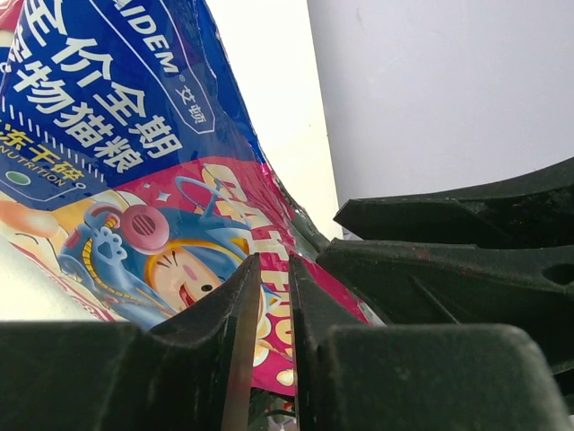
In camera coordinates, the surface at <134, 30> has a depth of 14.0 cm.
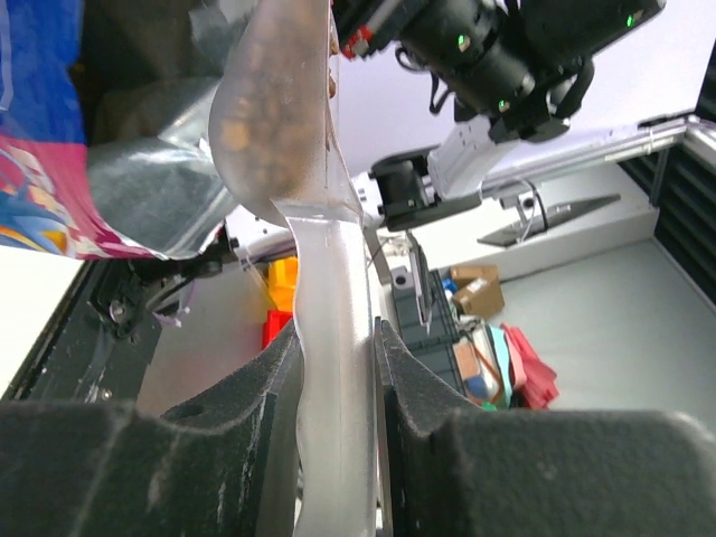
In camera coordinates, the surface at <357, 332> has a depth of 13.2 cm.
